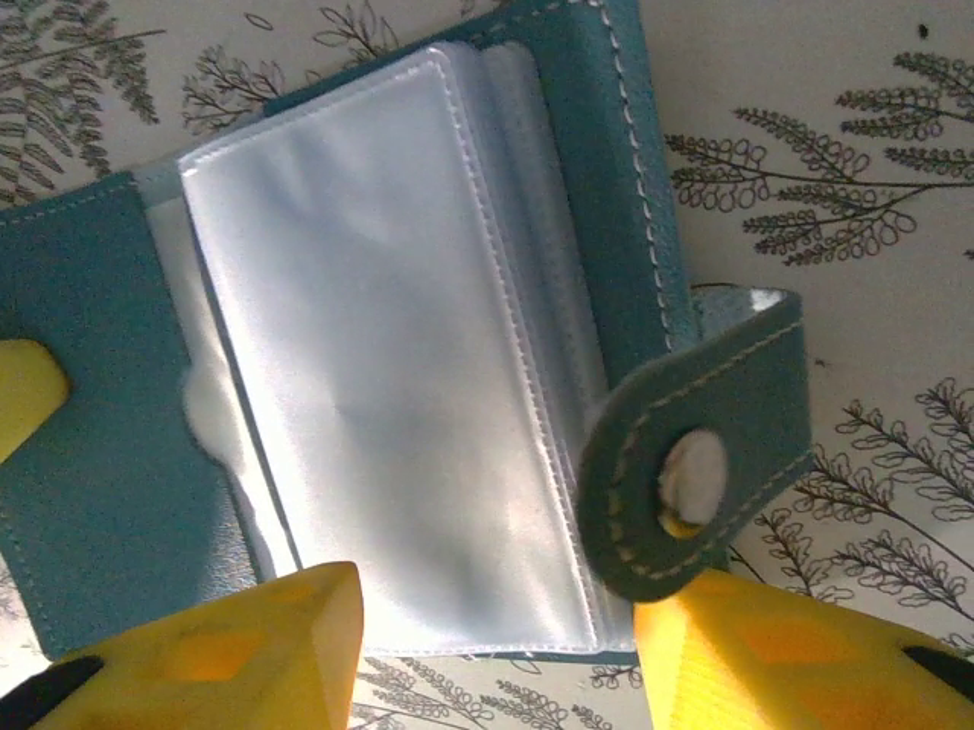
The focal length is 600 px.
The off-center distance of the card holder at (x=93, y=501) from the gripper centerline is nine centimetres to the left.
Looking down the gripper's axis, the fingertips are behind the card holder at (x=93, y=501) by four centimetres.
